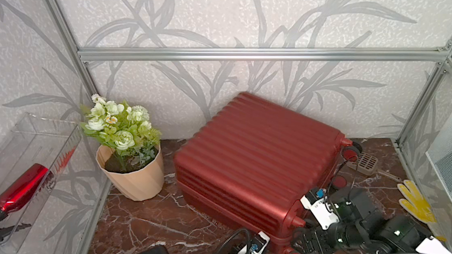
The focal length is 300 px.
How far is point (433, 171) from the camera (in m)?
0.88
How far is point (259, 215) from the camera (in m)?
0.78
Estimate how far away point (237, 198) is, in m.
0.79
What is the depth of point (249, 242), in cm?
71.0
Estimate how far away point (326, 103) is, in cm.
114.7
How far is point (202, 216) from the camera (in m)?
1.01
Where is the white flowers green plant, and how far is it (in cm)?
(134, 140), 87.2 cm
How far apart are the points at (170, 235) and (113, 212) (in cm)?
22.7
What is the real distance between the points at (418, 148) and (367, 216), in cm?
77.8
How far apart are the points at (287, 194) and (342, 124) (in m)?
0.59
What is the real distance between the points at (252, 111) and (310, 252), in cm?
51.8
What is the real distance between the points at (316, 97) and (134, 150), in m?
0.68
